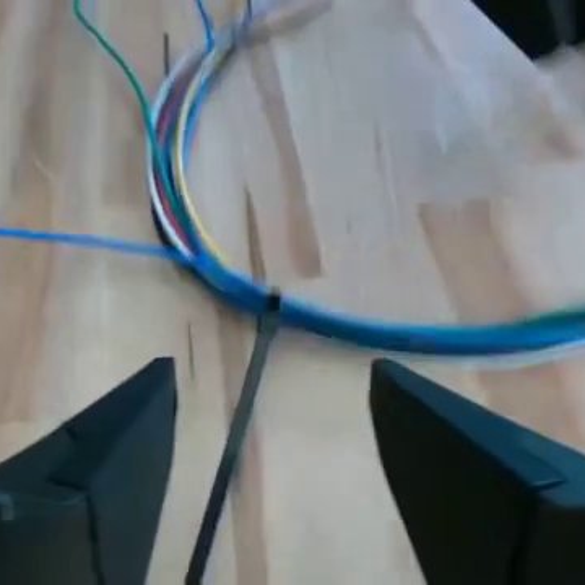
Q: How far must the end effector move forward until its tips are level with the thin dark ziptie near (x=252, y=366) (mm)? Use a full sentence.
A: Along where the gripper points, the separation between its tips and the thin dark ziptie near (x=252, y=366) is 66 millimetres.
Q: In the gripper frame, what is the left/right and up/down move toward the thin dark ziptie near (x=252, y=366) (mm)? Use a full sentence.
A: Aligning the claw with the thin dark ziptie near (x=252, y=366) in the end effector's frame takes 2 millimetres to the left and 32 millimetres down.
